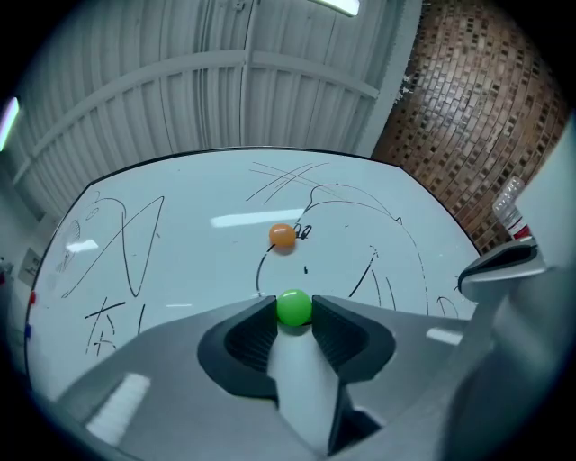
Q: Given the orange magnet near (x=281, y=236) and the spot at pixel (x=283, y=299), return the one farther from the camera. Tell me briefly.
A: I'd go with the orange magnet near (x=281, y=236).
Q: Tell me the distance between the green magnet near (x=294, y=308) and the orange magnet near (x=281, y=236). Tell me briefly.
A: Roughly 3 inches in a straight line.
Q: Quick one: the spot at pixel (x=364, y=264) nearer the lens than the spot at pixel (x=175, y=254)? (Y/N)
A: N
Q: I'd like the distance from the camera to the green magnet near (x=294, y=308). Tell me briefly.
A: The green magnet near (x=294, y=308) sits about 4 inches away.
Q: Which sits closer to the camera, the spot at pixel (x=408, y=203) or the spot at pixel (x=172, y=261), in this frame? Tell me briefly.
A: the spot at pixel (x=172, y=261)
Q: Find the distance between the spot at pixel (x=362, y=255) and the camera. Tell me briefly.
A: That's 6 inches.
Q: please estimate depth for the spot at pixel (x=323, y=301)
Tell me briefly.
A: I'd say 4 inches.
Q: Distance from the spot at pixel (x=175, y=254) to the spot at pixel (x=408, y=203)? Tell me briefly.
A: That's roughly 18 inches.
